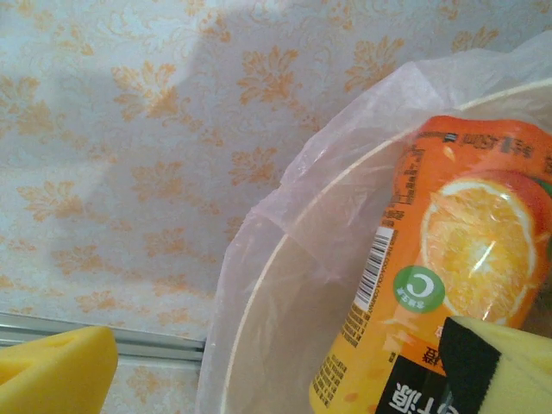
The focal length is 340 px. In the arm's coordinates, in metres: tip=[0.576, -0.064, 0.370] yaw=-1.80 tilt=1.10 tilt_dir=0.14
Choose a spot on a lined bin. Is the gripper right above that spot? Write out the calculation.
Lined bin: pixel (260, 285)
Where the gripper would land: (362, 354)
Gap right in the picture ≈ -0.050 m
Gap up in the picture ≈ 0.037 m
Picture right, in the arm's axes = (cos(yaw), sin(yaw)) = (cos(-1.80), sin(-1.80)) = (-0.227, -0.974)
Picture up, in the arm's axes = (-sin(yaw), cos(yaw)) = (0.974, -0.227)
Move = gap right * picture right + gap up * picture up = -0.050 * (-0.227, -0.974) + 0.037 * (0.974, -0.227) = (0.047, 0.040) m
Target = tip + move = (0.576, -0.064) + (0.047, 0.040) = (0.623, -0.024) m
Length of the move = sqrt(0.047^2 + 0.040^2) = 0.062 m
Lined up (within 0.02 m)? 0.062 >= 0.02, so no
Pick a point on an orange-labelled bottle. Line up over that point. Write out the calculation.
Orange-labelled bottle: pixel (457, 260)
Where the gripper would land: (362, 354)
Gap right in the picture ≈ 0.043 m
Gap up in the picture ≈ 0.028 m
Picture right, in the arm's axes = (cos(yaw), sin(yaw)) = (cos(-1.80), sin(-1.80)) = (-0.227, -0.974)
Picture up, in the arm's axes = (-sin(yaw), cos(yaw)) = (0.974, -0.227)
Move = gap right * picture right + gap up * picture up = 0.043 * (-0.227, -0.974) + 0.028 * (0.974, -0.227) = (0.018, -0.048) m
Target = tip + move = (0.576, -0.064) + (0.018, -0.048) = (0.594, -0.112) m
Length of the move = sqrt(0.018^2 + (-0.048)^2) = 0.051 m
Lined up already (within 0.02 m)? 0.051 >= 0.02, so no
